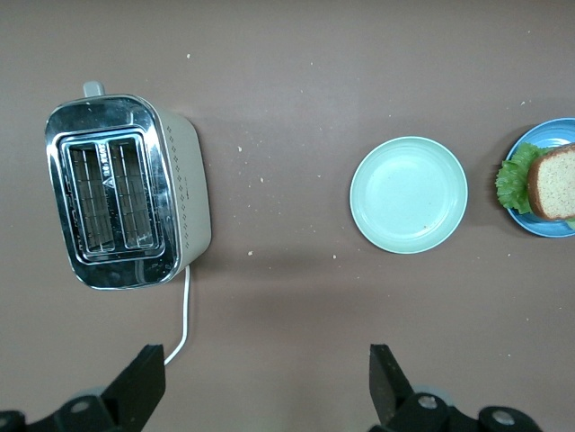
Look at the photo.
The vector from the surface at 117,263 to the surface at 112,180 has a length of 10.6 cm.
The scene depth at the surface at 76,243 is 44.4 cm.
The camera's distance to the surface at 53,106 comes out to 60.7 cm.
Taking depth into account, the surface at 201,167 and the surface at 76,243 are 22.3 cm apart.
